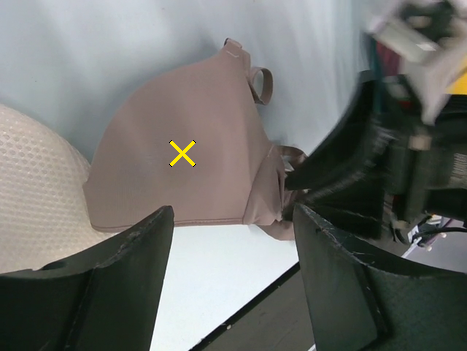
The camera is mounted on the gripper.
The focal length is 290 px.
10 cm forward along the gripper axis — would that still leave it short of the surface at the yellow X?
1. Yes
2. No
2. No
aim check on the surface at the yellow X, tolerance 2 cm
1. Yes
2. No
2. No
